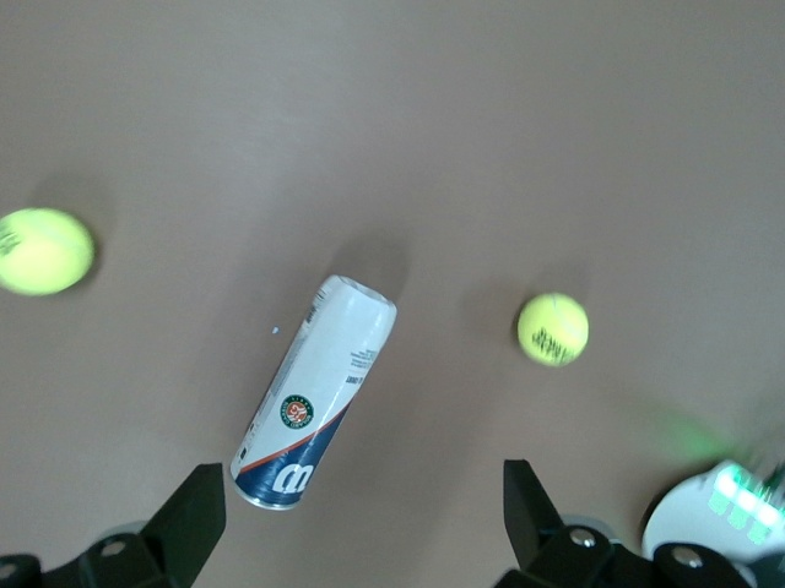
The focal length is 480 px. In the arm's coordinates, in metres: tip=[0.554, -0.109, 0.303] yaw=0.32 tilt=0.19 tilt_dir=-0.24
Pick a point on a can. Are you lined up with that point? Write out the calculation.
Can: pixel (341, 336)
Spot straight below the gripper: (332, 304)
Offset right in the picture ~ 0.006 m
Offset up in the picture ~ -0.026 m
Picture right, in the arm's axes = (cos(yaw), sin(yaw)) = (cos(0.32), sin(0.32)) = (0.949, 0.315)
Picture up, in the arm's axes = (-sin(yaw), cos(yaw)) = (-0.315, 0.949)
Move = offset right * picture right + offset up * picture up = 0.006 * (0.949, 0.315) + (-0.026) * (-0.315, 0.949) = (0.014, -0.023) m
New position = tip + move = (0.554, -0.109) + (0.014, -0.023) = (0.568, -0.132) m
Distance to move = sqrt(0.014**2 + (-0.023)**2) = 0.027 m
Lined up (within 0.02 m)? 0.027 >= 0.02, so no
